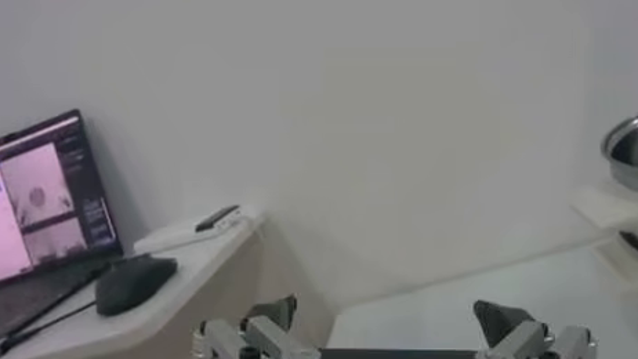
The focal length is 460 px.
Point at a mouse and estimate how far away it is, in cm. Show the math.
Position in the image: (137, 283)
Opposite edges: (97, 300), (175, 261)
Size in the image = √((175 - 97)² + (300 - 261)²) = 87 px
Physical size ≈ 9.2 cm
Depth = focal length × physical size / size in the image = 460 × 9.2 / 87 = 48.6 cm
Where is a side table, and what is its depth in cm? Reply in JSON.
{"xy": [57, 332], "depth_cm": 48.6}
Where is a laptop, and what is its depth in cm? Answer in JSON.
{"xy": [21, 210], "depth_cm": 76.3}
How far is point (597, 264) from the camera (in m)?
0.411
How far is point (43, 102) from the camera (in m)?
0.743
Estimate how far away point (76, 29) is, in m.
0.703
